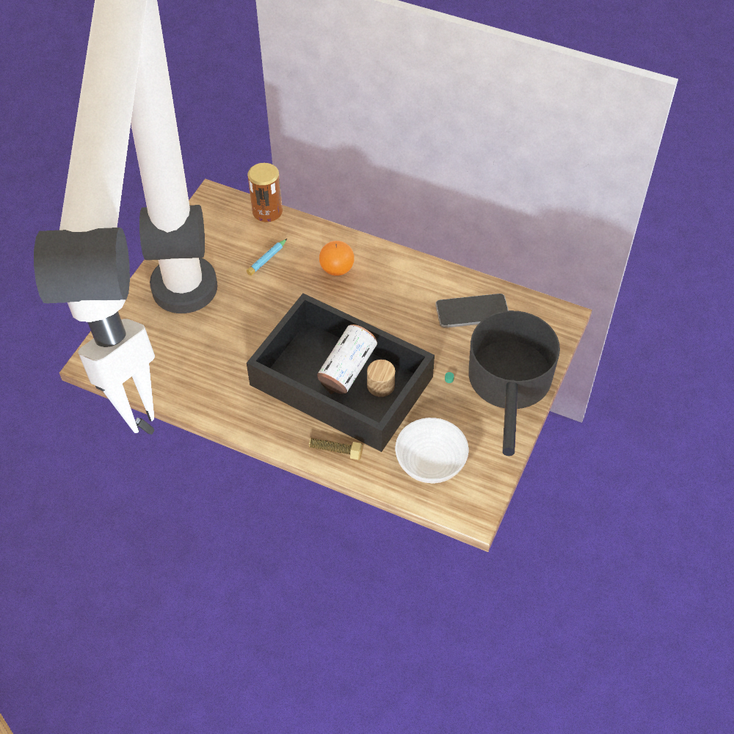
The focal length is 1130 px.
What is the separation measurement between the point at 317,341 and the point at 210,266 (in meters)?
0.285

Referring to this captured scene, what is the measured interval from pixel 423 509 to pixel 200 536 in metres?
1.100

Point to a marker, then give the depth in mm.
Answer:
(266,258), 2386 mm

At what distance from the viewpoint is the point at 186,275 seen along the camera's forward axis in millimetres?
2266

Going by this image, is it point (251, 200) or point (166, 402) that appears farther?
point (251, 200)

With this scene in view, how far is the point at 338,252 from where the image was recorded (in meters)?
2.325

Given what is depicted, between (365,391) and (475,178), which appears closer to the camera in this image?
(365,391)

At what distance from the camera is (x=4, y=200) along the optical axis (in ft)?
12.144

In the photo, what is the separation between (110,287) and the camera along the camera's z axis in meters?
1.571

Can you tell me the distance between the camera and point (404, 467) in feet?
6.727

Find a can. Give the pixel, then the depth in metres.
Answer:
(265, 192), 2.385 metres

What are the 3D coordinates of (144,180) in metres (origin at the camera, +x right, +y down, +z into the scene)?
(-0.413, -0.347, 2.093)

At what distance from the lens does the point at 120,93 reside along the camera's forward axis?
1.688 metres

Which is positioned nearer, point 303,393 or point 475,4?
point 303,393

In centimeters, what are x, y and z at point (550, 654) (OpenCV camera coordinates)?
(45.4, 71.2, 279.6)

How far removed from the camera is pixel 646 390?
3.253 metres

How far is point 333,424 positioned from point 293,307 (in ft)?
0.841

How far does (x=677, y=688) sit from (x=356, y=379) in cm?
120.6

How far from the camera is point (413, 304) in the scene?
7.640 feet
